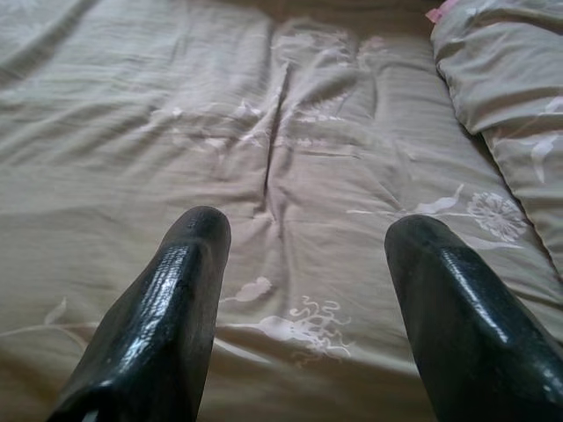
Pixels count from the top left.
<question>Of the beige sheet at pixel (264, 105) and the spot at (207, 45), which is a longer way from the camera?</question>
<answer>The spot at (207, 45).</answer>
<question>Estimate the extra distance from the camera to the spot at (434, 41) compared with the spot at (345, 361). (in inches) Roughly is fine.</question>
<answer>11 inches.</answer>
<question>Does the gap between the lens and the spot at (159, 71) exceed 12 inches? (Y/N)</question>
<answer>Y.</answer>
